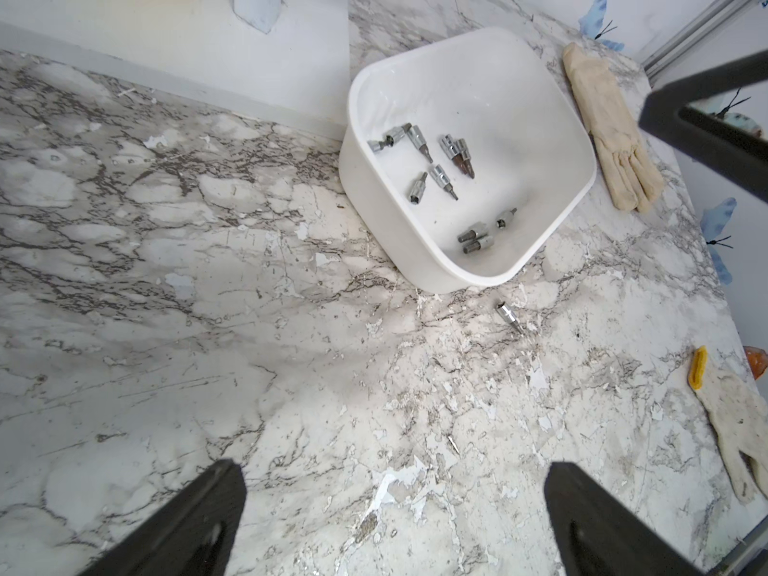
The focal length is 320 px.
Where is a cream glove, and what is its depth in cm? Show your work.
Location: (634, 178)
Opposite edges: (588, 56), (646, 211)
Apparent span = √((646 − 588)² + (211 − 56)²) = 165 px
True span ≈ 24.4 cm
Depth = focal length × true span / apparent span = 320 × 24.4 / 165 = 47.3 cm
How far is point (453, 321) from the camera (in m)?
0.274
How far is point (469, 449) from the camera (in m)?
0.250
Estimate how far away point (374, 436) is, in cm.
22.0
